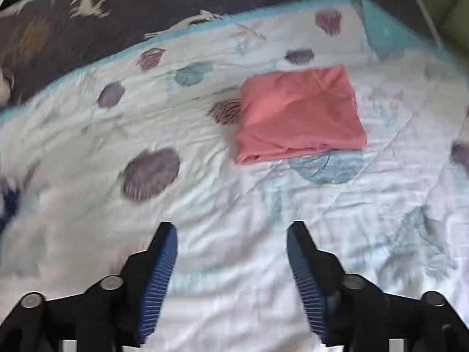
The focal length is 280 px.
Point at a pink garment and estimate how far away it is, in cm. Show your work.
Location: (293, 113)
Edge pixels: (240, 120), (356, 106)
Size in the image = √((356 − 240)² + (120 − 106)²) = 117 px
True size ≈ 16.8 cm
Depth = focal length × true size / size in the image = 280 × 16.8 / 117 = 40.2 cm
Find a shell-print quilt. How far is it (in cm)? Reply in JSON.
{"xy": [127, 144], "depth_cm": 50.3}
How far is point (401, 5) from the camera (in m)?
0.730
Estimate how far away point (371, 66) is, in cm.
62.6
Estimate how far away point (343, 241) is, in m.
0.264
